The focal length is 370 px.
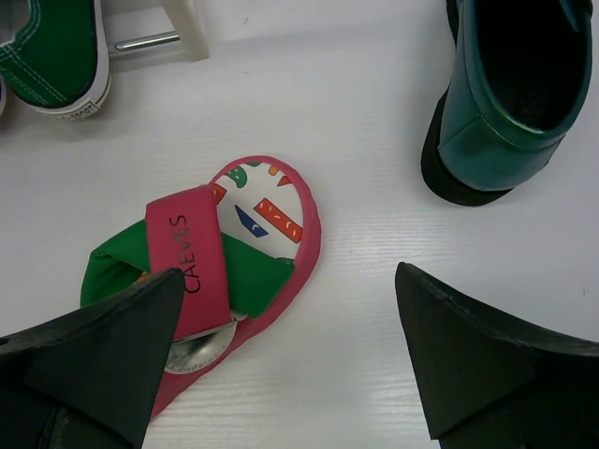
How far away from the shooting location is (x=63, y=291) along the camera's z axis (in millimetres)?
300

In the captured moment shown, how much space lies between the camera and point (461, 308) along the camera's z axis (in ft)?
0.316

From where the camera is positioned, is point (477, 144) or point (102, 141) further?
point (102, 141)

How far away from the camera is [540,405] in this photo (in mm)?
61

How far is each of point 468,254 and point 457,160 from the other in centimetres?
8.5

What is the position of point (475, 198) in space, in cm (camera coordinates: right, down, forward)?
(13.5, -2.2, 28.4)

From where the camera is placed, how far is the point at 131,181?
1.029 feet

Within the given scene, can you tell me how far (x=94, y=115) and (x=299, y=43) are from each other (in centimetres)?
19.4

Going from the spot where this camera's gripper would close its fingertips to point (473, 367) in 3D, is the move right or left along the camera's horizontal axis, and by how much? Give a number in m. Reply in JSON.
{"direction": "right", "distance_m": 0.044}

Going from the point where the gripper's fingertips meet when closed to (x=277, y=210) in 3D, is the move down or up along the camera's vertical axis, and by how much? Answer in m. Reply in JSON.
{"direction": "up", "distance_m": 0.031}

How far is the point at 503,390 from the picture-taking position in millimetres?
71

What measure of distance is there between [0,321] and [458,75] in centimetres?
39.7

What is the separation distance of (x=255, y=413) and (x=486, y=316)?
0.790 ft

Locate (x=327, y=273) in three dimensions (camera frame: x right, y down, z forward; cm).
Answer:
(2.1, 3.7, 29.7)

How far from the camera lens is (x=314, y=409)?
0.924 feet

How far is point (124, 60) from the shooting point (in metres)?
0.331

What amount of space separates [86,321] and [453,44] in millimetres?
354

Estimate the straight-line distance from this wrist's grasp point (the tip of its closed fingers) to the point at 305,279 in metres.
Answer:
0.135

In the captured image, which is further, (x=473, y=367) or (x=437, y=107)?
(x=437, y=107)

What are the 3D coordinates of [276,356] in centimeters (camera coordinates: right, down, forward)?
(-1.9, 10.1, 28.8)

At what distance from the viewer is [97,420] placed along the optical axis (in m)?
0.087

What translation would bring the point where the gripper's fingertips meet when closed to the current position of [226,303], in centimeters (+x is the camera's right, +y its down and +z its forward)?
(-4.1, 2.8, 7.9)

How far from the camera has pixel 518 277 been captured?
29.3cm

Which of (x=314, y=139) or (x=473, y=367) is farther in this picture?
(x=314, y=139)

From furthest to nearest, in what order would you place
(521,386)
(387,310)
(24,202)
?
(24,202) > (387,310) > (521,386)

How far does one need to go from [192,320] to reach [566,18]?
1.007 ft

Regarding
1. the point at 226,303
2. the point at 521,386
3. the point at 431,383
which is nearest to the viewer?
the point at 521,386
